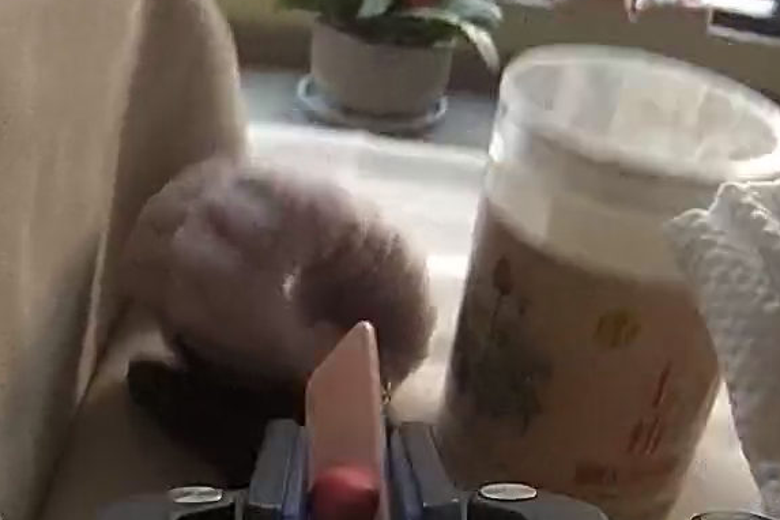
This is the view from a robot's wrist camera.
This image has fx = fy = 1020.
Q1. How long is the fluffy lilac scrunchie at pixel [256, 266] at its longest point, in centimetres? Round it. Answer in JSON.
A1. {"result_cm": 9}

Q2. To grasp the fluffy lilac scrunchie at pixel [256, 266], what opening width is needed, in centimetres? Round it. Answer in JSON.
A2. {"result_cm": 5}

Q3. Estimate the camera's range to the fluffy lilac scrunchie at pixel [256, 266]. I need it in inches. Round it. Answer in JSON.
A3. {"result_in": 10}

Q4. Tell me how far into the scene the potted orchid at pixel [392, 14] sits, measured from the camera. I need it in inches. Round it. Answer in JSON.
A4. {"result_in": 69}

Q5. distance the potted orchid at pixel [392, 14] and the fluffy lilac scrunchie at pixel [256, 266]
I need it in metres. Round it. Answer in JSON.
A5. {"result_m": 1.54}

